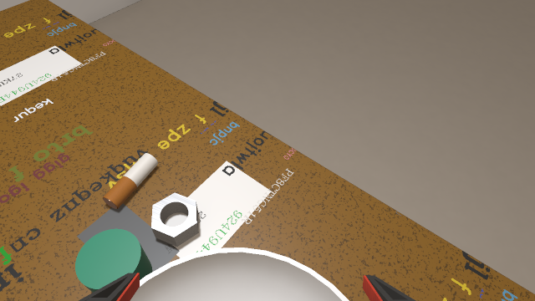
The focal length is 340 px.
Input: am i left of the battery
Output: no
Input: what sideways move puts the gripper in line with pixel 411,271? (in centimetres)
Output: right 11.8 cm
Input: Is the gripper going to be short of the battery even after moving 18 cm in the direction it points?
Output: no
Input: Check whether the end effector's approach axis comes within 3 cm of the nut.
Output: no
